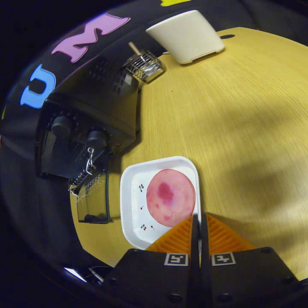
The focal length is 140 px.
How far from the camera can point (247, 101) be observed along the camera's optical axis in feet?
0.491

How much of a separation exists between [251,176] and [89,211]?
0.451m

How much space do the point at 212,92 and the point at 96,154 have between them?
25.2 cm

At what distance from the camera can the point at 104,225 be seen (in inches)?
12.08

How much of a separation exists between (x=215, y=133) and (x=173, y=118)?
9.2 cm

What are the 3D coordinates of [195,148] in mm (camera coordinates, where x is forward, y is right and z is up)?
(182, 54, 8)

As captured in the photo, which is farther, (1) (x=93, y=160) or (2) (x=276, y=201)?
(1) (x=93, y=160)

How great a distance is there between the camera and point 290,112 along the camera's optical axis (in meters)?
0.102

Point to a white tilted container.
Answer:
(186,36)

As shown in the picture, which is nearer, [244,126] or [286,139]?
[286,139]

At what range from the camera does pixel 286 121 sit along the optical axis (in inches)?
4.11

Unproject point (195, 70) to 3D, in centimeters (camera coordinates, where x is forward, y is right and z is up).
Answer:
(25.6, 7.4, 22.1)

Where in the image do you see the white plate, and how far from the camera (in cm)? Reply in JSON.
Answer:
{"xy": [134, 201], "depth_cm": 23.5}

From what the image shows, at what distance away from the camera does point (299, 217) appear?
0.065 meters

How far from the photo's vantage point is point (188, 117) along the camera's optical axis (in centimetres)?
21.0

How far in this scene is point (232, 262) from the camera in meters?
0.044

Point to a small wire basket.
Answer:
(145, 65)

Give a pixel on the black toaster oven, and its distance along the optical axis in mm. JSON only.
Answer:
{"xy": [87, 115], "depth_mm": 184}

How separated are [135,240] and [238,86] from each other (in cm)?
33.6

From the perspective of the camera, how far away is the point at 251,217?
10.3 centimetres

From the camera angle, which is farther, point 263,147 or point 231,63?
point 231,63

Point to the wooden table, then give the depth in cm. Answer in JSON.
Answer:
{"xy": [266, 128], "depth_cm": 12.0}
